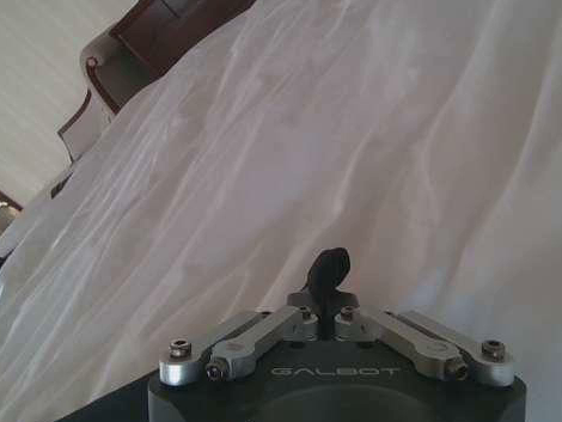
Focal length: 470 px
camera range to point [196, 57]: 1190 millimetres
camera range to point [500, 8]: 337 millimetres
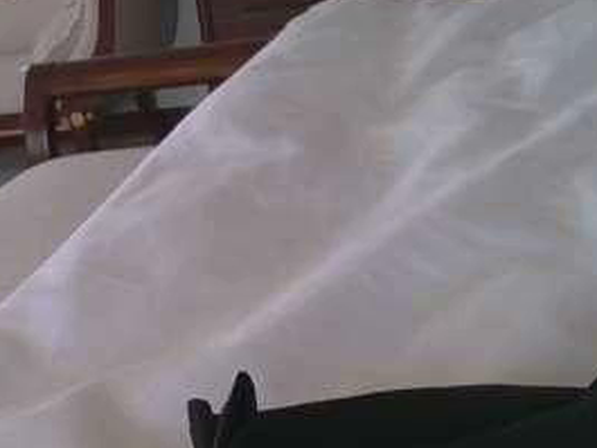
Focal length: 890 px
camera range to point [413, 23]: 1104 millimetres
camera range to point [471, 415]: 255 millimetres
